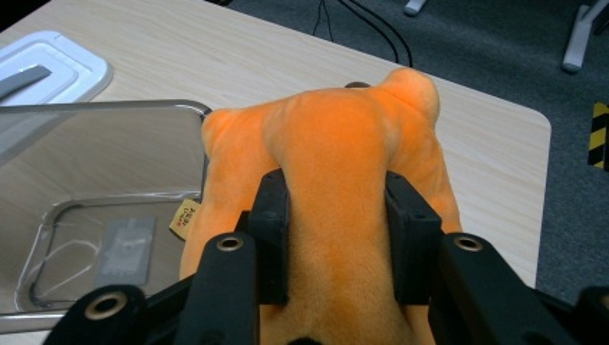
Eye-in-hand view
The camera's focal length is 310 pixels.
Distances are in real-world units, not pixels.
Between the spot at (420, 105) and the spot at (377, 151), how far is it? That's roughly 0.052 m.
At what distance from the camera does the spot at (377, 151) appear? About 0.091 m from the camera.
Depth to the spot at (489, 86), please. The spot at (489, 86) sits about 1.332 m away.
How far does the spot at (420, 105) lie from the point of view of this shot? It's about 0.130 m away.
